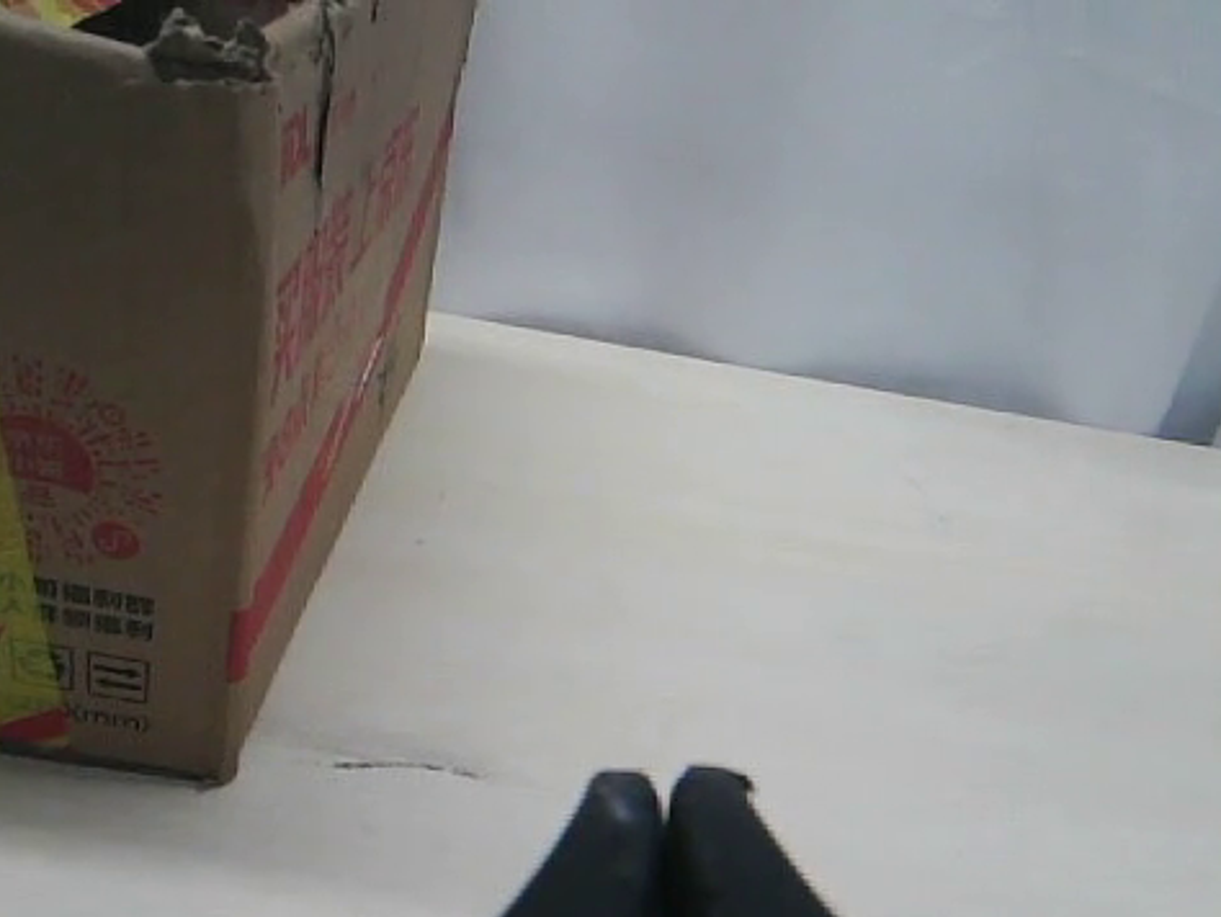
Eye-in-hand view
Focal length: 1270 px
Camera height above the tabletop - 11 inches.
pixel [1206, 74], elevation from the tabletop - 7 inches.
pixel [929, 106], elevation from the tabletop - 6 inches.
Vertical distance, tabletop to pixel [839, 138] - 5 inches.
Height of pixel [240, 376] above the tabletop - 5 inches.
